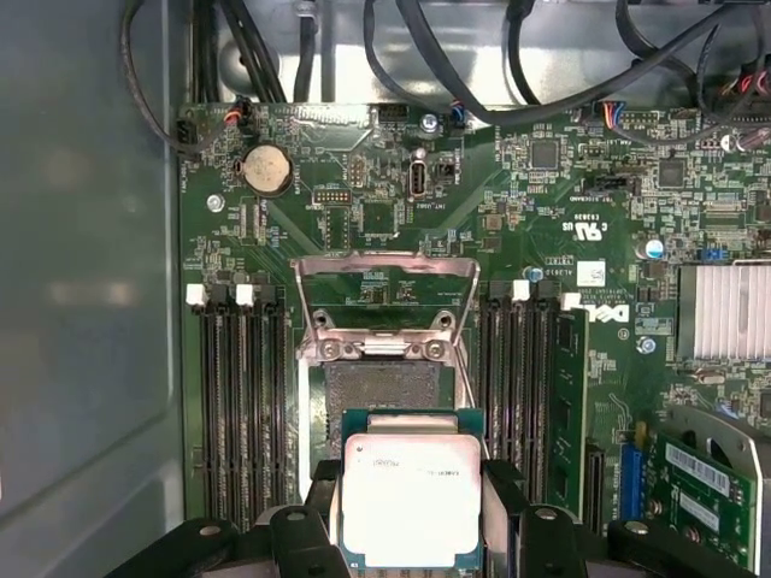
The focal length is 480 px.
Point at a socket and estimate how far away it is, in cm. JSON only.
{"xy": [384, 390], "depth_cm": 21.4}
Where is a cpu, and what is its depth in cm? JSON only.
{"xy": [411, 501], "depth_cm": 14.8}
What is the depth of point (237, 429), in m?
0.214
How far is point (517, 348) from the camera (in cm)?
21.4
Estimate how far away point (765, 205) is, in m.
0.215
